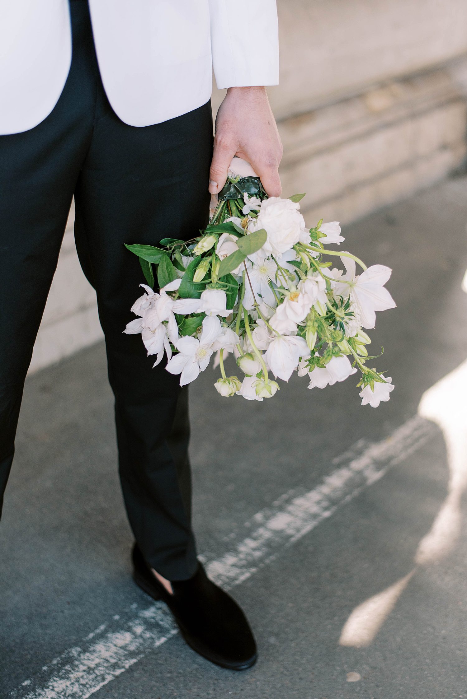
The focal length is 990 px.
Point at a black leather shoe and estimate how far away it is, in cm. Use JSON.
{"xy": [203, 615], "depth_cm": 141.7}
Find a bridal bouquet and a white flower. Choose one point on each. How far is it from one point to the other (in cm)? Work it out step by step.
Bridal bouquet: at (261, 299), depth ~ 114.7 cm
White flower: at (159, 314), depth ~ 112.0 cm
Difference across the image ~ 11.7 cm
Depth difference = 114.7 - 112.0 = 2.7 cm
Distance = sqrt(difference across the image**2 + depth difference**2) = sqrt(11.7**2 + 2.7**2) = 12.0 cm
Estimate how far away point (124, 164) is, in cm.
112.8
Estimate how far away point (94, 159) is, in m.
1.117
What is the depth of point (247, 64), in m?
1.166
